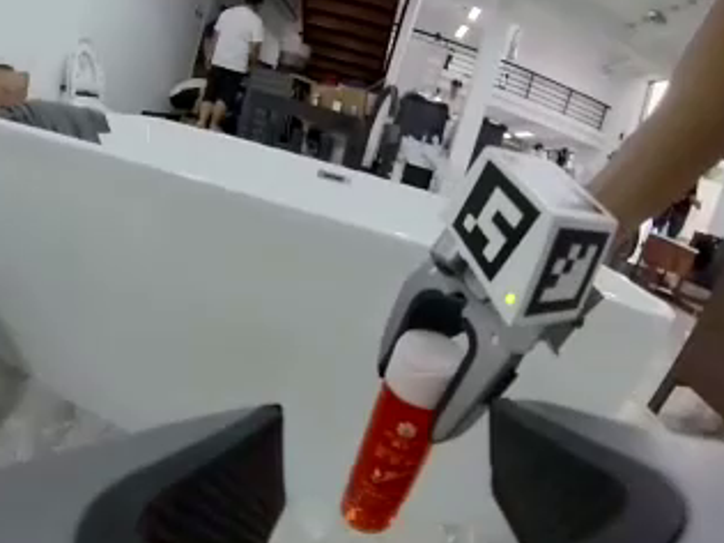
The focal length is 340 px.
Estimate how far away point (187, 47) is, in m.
3.817
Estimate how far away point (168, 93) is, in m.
3.773
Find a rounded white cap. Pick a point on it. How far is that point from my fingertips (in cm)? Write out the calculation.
Where the fingertips would meet: at (401, 398), depth ≈ 11.0 cm
Rounded white cap: at (426, 360), depth ≈ 25.2 cm
Ahead = object depth − fingertip depth = 25.2 − 11.0 = 14.2 cm
Right of the fingertips ≈ 2.9 cm
Down from the fingertips ≈ 3.8 cm
Total distance = √(ahead² + right² + down²) = √(14.2² + 2.9² + 3.8²) = 15.0 cm
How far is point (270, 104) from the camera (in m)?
2.951
